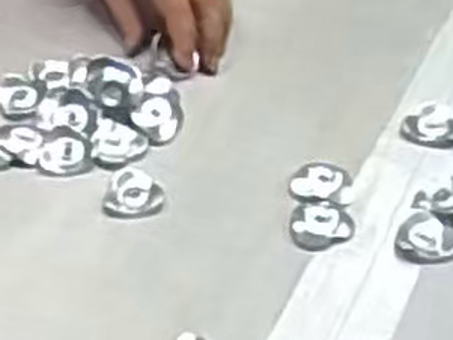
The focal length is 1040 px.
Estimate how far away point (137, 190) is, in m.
0.633
